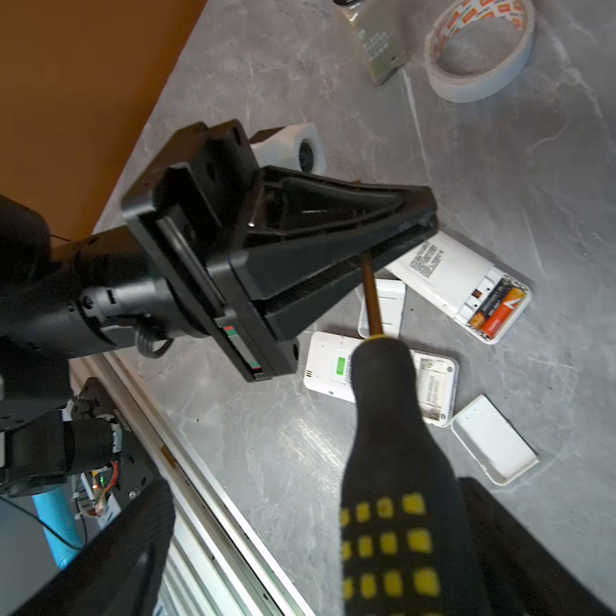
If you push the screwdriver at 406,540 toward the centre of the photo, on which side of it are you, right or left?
right
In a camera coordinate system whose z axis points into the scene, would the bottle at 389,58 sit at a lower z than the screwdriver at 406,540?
no
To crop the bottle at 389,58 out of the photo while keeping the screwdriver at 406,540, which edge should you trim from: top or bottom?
top
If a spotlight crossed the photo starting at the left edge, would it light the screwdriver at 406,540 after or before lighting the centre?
after
